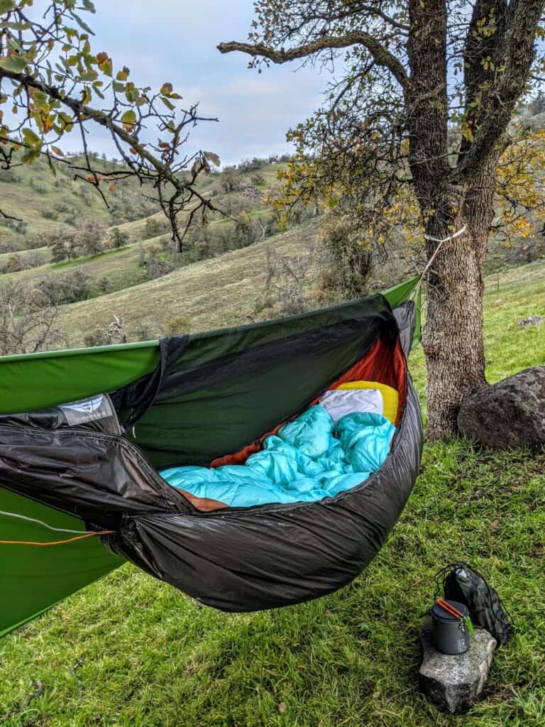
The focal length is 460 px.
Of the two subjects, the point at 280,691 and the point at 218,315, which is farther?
the point at 218,315

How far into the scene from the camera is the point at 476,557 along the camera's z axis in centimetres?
229

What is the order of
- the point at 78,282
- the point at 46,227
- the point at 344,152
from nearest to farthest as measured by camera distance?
the point at 344,152 → the point at 78,282 → the point at 46,227

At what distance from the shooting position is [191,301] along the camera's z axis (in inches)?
857

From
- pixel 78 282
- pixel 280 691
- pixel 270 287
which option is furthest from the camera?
pixel 78 282

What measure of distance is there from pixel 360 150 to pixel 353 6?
0.93 m

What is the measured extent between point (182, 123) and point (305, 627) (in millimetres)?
2143

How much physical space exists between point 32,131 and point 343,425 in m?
1.99

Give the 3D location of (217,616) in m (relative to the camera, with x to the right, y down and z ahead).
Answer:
(-0.29, 1.33, 2.43)

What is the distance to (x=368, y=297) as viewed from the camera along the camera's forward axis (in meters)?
2.51

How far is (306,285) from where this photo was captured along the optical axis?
15.0m

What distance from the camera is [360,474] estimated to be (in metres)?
2.01

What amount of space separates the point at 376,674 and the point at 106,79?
2213mm

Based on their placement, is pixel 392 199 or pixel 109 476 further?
pixel 392 199

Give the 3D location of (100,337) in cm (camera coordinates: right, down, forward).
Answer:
(-617, -93, 1659)

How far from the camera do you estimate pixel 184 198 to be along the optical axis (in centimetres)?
150

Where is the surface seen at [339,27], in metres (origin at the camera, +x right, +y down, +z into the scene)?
(0.49, -2.48, 3.41)

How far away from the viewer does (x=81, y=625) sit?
2625mm

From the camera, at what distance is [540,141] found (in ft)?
11.0

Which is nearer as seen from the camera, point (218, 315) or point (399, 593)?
point (399, 593)

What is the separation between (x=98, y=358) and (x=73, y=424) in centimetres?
25

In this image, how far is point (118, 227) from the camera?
41.0 m

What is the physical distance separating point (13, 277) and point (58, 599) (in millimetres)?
29962
